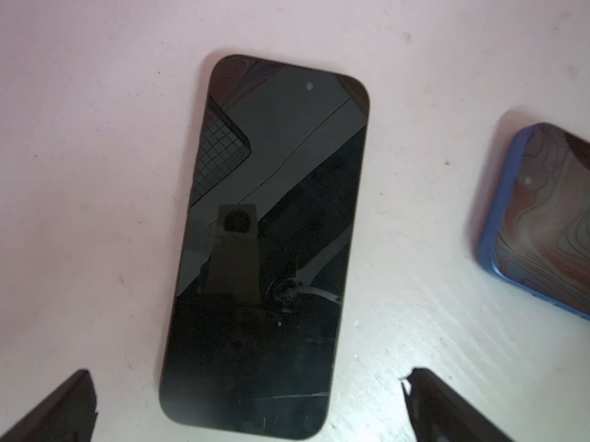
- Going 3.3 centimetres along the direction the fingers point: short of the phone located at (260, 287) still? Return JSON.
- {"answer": true}
